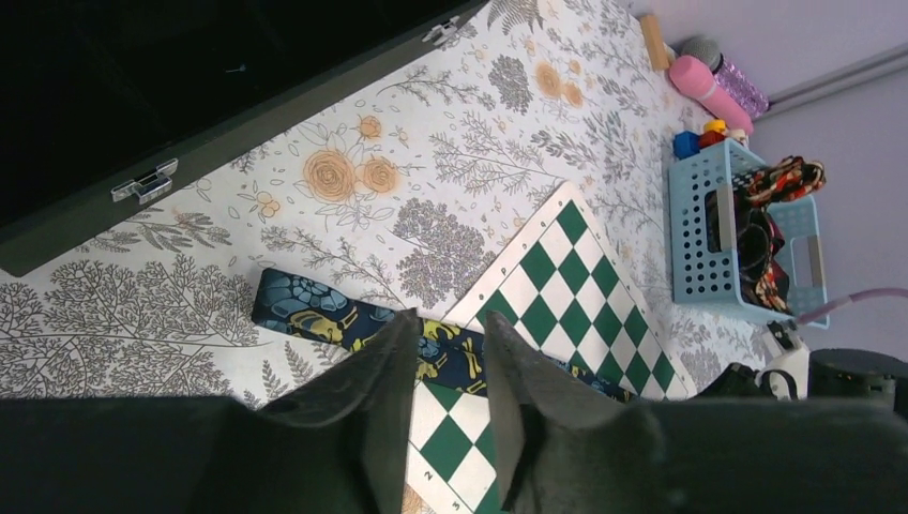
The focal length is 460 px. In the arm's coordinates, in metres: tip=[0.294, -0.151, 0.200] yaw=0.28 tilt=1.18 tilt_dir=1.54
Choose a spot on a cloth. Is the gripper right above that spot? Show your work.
Cloth: pixel (301, 307)
Going straight down, the gripper lands at: (282, 338)
Offset right in the picture ≈ 0.002 m
Offset up in the picture ≈ 0.017 m
Picture right, in the arm's axes = (cos(yaw), sin(yaw)) = (cos(0.28), sin(0.28)) = (0.961, 0.276)
Picture up, in the arm's axes = (-sin(yaw), cos(yaw)) = (-0.276, 0.961)
Move = offset right · picture right + offset up · picture up = 0.002 · (0.961, 0.276) + 0.017 · (-0.276, 0.961) = (-0.003, 0.017) m
Target = tip + move = (0.294, -0.151) + (-0.003, 0.017) = (0.291, -0.134) m
Distance to move = √((-0.003)² + 0.017²) = 0.017 m
Lined up (within 0.02 m)? 0.017 < 0.02, so yes
